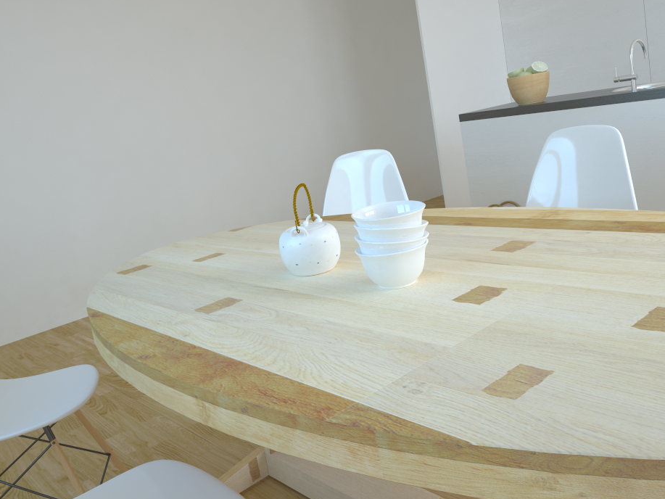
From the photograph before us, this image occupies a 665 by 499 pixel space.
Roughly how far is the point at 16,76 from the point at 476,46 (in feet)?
10.5

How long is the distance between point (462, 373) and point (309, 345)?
0.96ft

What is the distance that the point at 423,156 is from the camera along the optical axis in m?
6.46

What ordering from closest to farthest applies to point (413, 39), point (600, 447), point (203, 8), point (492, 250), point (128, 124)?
point (600, 447) → point (492, 250) → point (128, 124) → point (203, 8) → point (413, 39)

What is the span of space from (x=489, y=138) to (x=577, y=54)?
189 centimetres

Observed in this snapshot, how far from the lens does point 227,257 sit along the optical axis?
6.17 ft

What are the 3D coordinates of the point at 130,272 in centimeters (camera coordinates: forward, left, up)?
(192, 60, -7)

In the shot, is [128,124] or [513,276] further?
[128,124]

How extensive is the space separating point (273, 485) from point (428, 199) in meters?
4.83

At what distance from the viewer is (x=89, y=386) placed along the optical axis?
179 cm

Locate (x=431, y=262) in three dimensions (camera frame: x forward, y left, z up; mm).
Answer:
(1451, -224, -28)

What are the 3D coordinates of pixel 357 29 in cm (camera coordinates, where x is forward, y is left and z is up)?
(579, -23, 202)

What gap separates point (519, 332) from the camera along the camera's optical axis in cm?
98

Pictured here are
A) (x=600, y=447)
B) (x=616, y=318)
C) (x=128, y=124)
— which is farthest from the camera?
(x=128, y=124)

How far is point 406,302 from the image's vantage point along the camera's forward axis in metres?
1.21

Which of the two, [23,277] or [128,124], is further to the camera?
[128,124]

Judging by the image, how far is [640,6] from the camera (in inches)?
164

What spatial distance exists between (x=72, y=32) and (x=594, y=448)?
4354 mm

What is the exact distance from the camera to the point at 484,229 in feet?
5.48

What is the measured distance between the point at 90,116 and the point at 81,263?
99 cm

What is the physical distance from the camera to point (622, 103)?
267cm

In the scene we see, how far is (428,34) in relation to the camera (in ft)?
14.5

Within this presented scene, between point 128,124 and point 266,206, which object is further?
point 266,206
